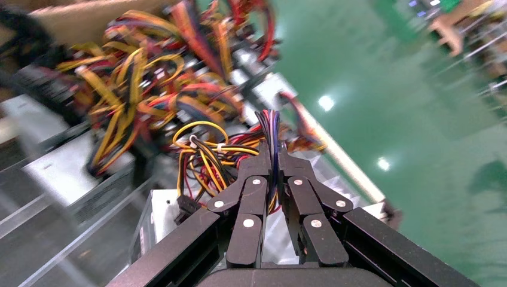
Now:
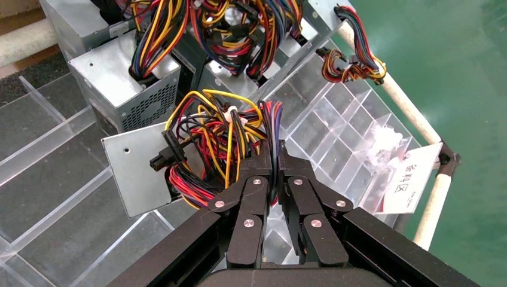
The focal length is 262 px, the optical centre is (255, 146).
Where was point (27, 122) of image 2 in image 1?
out of view
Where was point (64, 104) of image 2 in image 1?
[17, 190]
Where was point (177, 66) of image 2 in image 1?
[132, 158]
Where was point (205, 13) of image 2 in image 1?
[153, 121]
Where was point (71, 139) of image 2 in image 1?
[22, 224]
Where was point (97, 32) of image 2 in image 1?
[55, 136]
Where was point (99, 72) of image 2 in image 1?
[55, 172]
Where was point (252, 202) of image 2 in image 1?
on the gripper
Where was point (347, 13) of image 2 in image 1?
[287, 99]
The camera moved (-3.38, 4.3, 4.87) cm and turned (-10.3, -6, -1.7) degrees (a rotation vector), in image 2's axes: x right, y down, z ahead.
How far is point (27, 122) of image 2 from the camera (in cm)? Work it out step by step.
Same point in image 1: out of view, so can't triangulate
Depth: about 34.1 cm
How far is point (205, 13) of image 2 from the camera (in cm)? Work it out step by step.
Same point in image 1: (153, 121)
Lens distortion: small
Without the rotation = (153, 121) rotated by (10.3, 6, 1.7) degrees = (182, 71)
Parallax in y = 71 - 13 = 58 px
Pixels from centre = 71 - 146 = -75 px
Depth = (focal length * move down - pixels from centre * move ahead) / parallax = (262 * 4.3 - (-75) * 4.87) / 58 = (1126.6 - (-365.25)) / 58 = 1491.85 / 58 = 25.7 cm
